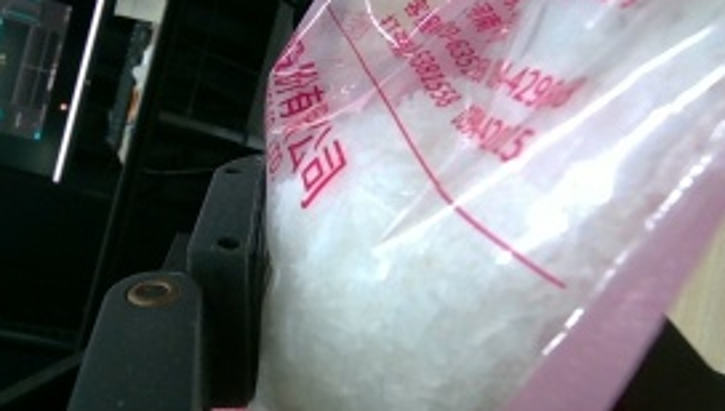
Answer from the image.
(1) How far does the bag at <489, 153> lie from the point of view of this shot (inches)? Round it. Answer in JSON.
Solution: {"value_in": 3}
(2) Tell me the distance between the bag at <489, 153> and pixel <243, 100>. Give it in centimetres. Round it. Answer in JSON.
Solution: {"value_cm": 175}
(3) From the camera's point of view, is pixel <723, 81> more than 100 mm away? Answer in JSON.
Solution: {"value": false}
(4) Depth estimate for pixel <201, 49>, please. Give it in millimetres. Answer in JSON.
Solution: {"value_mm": 1677}
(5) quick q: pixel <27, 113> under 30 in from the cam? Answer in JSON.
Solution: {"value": false}
